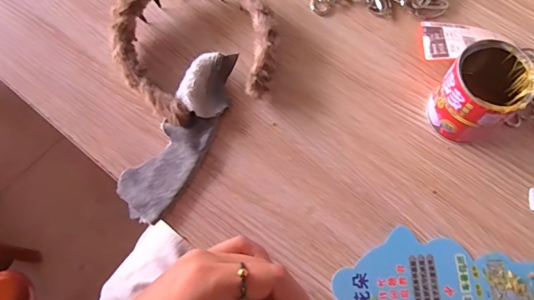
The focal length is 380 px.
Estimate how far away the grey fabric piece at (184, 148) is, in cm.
34.5
